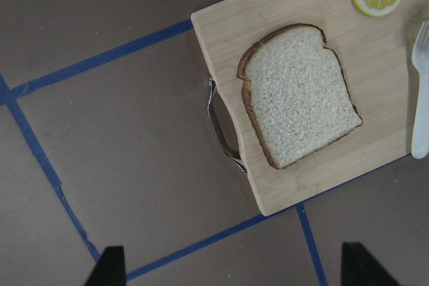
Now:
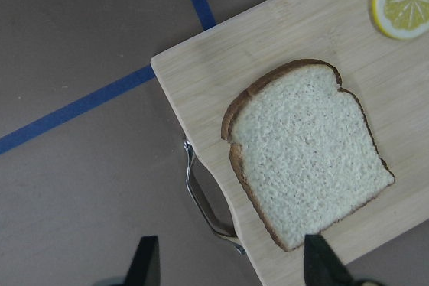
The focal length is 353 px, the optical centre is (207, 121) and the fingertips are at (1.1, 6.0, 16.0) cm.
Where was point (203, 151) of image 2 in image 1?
[222, 85]
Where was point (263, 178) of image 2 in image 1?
[264, 109]
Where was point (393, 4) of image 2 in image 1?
out of view
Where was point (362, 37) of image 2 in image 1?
[344, 12]
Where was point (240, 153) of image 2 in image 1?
[249, 87]
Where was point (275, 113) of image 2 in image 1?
[277, 60]
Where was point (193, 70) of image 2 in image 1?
[221, 24]
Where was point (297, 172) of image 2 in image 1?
[290, 107]
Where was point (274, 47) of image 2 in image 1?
[280, 13]
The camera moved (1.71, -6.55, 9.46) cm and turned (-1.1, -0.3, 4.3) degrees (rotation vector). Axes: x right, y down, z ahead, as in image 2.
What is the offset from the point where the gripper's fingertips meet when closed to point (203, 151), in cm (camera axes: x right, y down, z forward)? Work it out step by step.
In image 1: (222, 85)
Lens distortion: small
Without the rotation = (222, 85) rotated by (1.1, 0.3, -4.3) degrees = (221, 77)
Disparity in y = 77 - 151 = -74 px
Pixels from centre = 77 - 121 = -44 px
Depth = (focal length * move down - pixels from centre * move ahead) / disparity = (353 * (-6.55) - (-44) * 9.46) / (-74) = (-2312.15 - (-416.24)) / (-74) = -1895.91 / (-74) = 25.6 cm
Right of the camera = (x - centre x) * depth / focal length = (203 - 207) * 25.6 / 353 = -0.3 cm
Down from the camera = (y - centre y) * depth / focal length = (151 - 121) * 25.6 / 353 = 2.2 cm
From the fingertips = (right, down, depth) - fingertips = (-0.3, 2.2, 25.6) - (1.1, 6.0, 16.0) = (-1.4, -3.8, 9.6) cm
Between the fingers? no
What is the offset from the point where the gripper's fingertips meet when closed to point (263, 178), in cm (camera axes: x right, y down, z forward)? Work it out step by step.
In image 1: (264, 109)
Lens distortion: small
Without the rotation = (264, 109) rotated by (1.1, 0.3, -4.3) degrees = (265, 98)
Disparity in y = 98 - 178 = -80 px
Pixels from centre = 98 - 121 = -23 px
Depth = (focal length * move down - pixels from centre * move ahead) / disparity = (353 * (-6.55) - (-23) * 9.46) / (-80) = (-2312.15 - (-217.58)) / (-80) = -2094.57 / (-80) = 26.2 cm
Right of the camera = (x - centre x) * depth / focal length = (263 - 207) * 26.2 / 353 = 4.2 cm
Down from the camera = (y - centre y) * depth / focal length = (178 - 121) * 26.2 / 353 = 4.2 cm
From the fingertips = (right, down, depth) - fingertips = (4.2, 4.2, 26.2) - (1.1, 6.0, 16.0) = (3.1, -1.8, 10.2) cm
Between the fingers? no
